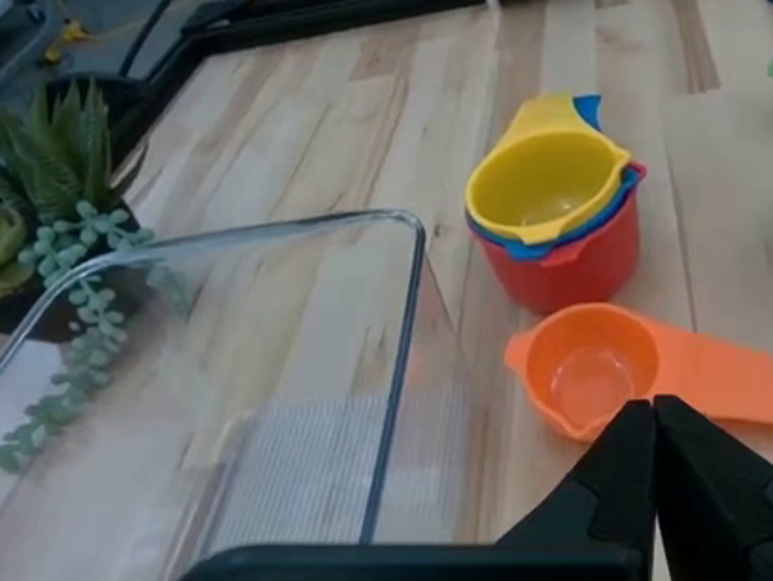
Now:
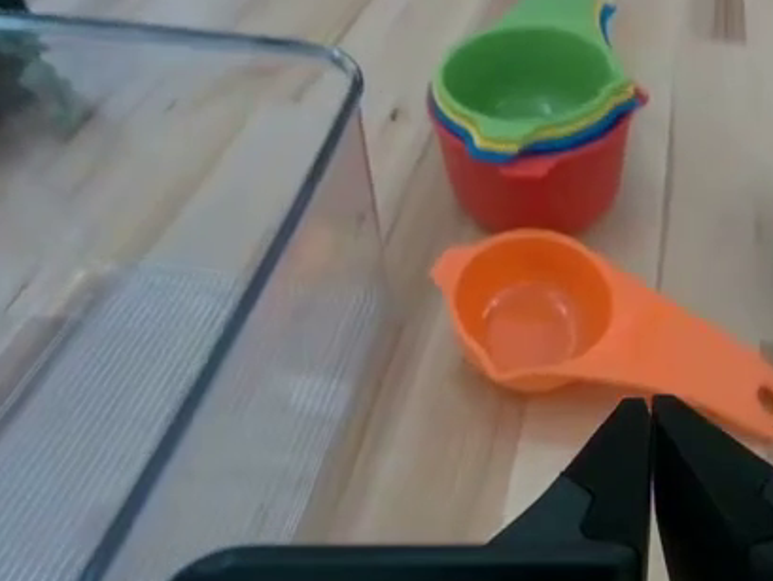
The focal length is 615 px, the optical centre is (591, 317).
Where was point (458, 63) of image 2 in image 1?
[484, 186]
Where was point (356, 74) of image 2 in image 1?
[418, 225]
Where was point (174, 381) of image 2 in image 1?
[321, 495]
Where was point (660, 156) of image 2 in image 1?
[669, 209]
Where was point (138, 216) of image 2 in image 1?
[258, 367]
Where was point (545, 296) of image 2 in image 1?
[600, 355]
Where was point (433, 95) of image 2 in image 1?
[471, 216]
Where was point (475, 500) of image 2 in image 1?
hidden
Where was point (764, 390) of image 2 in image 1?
out of view
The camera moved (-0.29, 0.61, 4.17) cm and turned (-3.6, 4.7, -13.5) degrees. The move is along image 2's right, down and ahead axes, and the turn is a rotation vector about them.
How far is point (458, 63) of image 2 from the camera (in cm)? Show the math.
Match in image 1: (484, 186)
Lens distortion: small
Without the rotation = (484, 186) rotated by (3.6, -4.7, 13.5) degrees = (469, 115)
Disparity in y = 115 - 63 = 52 px
Pixels from centre = 115 - 317 = -202 px
Depth = (focal length * move down - pixels from centre * move ahead) / disparity = (615 * 0.61 - (-202) * 4.17) / 52 = (375.15 - (-842.34)) / 52 = 1217.49 / 52 = 23.4 cm
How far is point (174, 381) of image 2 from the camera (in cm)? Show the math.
Match in image 1: (321, 495)
Lens distortion: small
Without the rotation = (321, 495) rotated by (3.6, -4.7, 13.5) degrees = (232, 385)
Disparity in x = 232 - 174 = 58 px
Pixels from centre = 232 - 591 = -359 px
Depth = (focal length * move right - pixels from centre * move ahead) / disparity = (615 * (-0.29) - (-359) * 4.17) / 58 = (-178.35 - (-1497.03)) / 58 = 1318.68 / 58 = 22.7 cm
